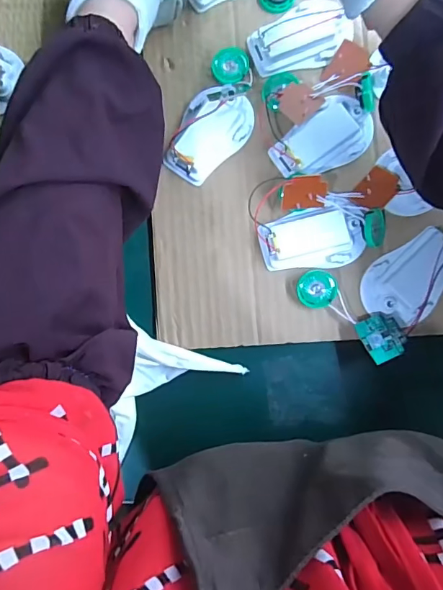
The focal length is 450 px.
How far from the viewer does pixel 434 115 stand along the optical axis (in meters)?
0.252

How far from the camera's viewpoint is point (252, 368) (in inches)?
13.85

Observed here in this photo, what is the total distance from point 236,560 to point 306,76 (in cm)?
33.7

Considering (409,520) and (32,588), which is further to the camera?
(409,520)

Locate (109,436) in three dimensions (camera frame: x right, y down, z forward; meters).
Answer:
(-0.057, 0.072, 0.227)

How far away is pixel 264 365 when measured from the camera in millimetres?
355

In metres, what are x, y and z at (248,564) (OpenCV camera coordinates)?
(0.011, 0.116, 0.198)

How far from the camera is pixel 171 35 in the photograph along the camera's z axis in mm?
361

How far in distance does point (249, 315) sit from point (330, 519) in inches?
6.75

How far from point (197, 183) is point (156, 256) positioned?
0.066m

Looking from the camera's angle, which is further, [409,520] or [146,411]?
[146,411]

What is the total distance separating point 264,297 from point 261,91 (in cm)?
16.2

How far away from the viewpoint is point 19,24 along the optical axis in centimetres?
33.0

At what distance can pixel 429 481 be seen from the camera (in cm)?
23.5

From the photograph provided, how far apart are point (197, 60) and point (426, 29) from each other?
0.608 ft

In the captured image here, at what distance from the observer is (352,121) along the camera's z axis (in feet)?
1.137

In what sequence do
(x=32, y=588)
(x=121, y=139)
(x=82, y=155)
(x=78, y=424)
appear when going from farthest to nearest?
(x=121, y=139) → (x=82, y=155) → (x=78, y=424) → (x=32, y=588)

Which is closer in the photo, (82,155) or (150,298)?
(82,155)

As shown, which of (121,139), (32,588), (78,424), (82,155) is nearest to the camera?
(32,588)

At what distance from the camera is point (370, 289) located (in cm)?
35.0

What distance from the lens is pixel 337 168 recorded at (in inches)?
14.10

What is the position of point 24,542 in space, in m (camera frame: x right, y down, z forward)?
(-0.073, 0.092, 0.164)

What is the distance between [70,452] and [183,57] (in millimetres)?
313
